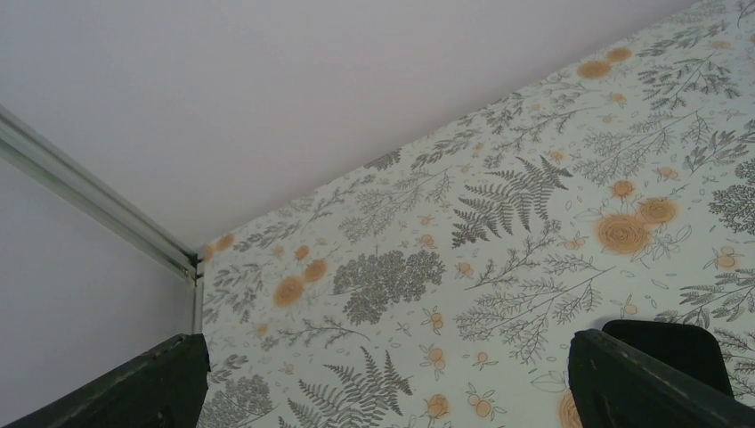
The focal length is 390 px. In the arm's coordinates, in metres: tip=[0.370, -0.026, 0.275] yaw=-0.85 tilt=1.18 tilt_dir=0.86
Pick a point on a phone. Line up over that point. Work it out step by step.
Phone: pixel (680, 343)
Spot straight below the gripper: below the picture
Error right in the picture ~ 0.146 m
Error up in the picture ~ 0.080 m
Picture right, in the arm's axes = (cos(yaw), sin(yaw)) = (cos(-0.85), sin(-0.85)) = (0.660, -0.751)
Picture up, in the arm's axes = (-sin(yaw), cos(yaw)) = (0.751, 0.660)
Move = error right * picture right + error up * picture up = 0.146 * (0.660, -0.751) + 0.080 * (0.751, 0.660) = (0.156, -0.057) m
Target = tip + move = (0.370, -0.026) + (0.156, -0.057) = (0.526, -0.083) m
Distance to move = sqrt(0.156**2 + (-0.057)**2) = 0.166 m
Lined up to begin with (within 0.02 m)? 0.166 >= 0.02, so no
